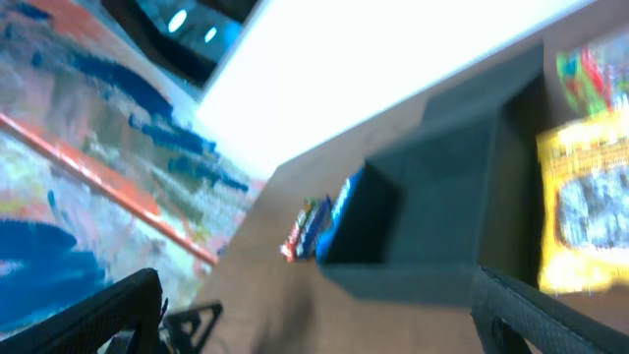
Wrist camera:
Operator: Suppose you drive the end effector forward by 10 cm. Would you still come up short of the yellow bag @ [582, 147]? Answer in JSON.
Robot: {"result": true}
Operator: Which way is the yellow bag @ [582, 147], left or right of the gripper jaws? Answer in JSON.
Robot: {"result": "right"}
